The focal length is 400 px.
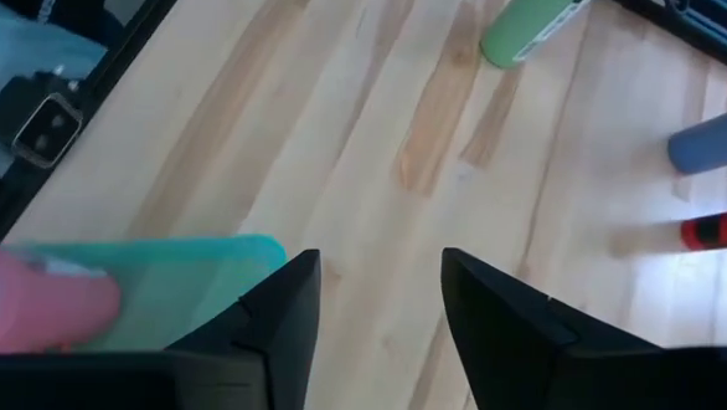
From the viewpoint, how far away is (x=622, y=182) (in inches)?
16.39

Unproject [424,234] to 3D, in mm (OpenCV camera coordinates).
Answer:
(53, 25, 351)

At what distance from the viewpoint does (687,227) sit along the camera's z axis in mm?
413

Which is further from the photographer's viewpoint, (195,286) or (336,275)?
(336,275)

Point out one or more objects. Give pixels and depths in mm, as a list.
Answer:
- pink bottle [25, 313]: 156 mm

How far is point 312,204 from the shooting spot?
13.07 inches

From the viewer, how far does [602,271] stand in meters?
0.39

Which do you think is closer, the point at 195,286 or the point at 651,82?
the point at 195,286

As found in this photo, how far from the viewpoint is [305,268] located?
3.58 inches

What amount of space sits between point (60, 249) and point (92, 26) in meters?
0.21

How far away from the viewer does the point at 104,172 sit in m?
0.30

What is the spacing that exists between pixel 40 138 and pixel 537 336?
0.32 meters

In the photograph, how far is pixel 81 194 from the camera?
29.1cm

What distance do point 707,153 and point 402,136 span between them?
311 mm

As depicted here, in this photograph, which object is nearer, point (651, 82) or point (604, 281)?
point (604, 281)

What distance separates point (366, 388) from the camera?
12.22 inches

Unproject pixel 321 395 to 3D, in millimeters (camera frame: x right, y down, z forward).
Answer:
(-31, 142, 301)

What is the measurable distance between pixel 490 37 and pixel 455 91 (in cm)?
6.3
